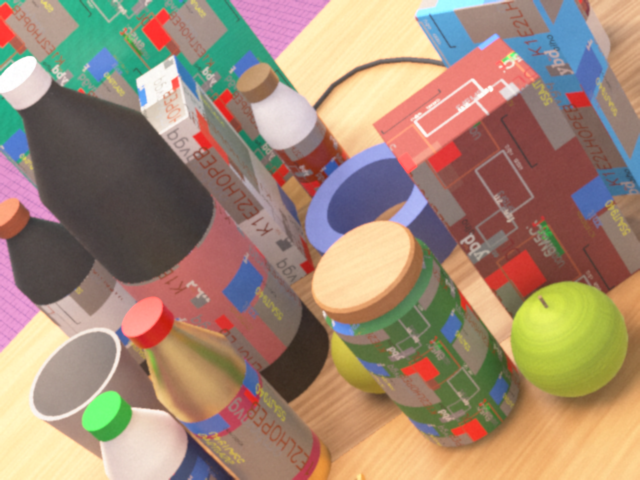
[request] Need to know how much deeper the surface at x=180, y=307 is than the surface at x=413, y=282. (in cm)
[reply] 13
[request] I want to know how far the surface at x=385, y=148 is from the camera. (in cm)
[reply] 107
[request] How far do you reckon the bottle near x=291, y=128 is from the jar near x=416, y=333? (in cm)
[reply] 29
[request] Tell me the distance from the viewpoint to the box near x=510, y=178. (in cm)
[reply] 85
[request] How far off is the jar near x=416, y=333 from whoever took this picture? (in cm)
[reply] 83
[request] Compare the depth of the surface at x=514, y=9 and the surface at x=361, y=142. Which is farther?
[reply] surface at x=361, y=142
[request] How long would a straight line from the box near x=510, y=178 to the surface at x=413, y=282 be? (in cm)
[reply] 9
